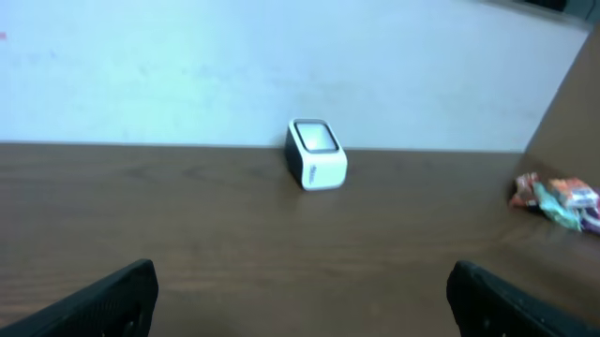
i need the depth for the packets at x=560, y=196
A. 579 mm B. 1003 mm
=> A. 579 mm
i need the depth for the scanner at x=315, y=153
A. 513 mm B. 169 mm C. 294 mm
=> A. 513 mm
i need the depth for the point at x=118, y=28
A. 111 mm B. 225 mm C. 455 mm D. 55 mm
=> C. 455 mm
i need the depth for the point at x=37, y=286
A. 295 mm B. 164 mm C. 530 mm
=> A. 295 mm
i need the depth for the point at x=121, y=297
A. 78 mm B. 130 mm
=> A. 78 mm
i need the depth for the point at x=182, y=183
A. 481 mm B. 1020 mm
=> A. 481 mm
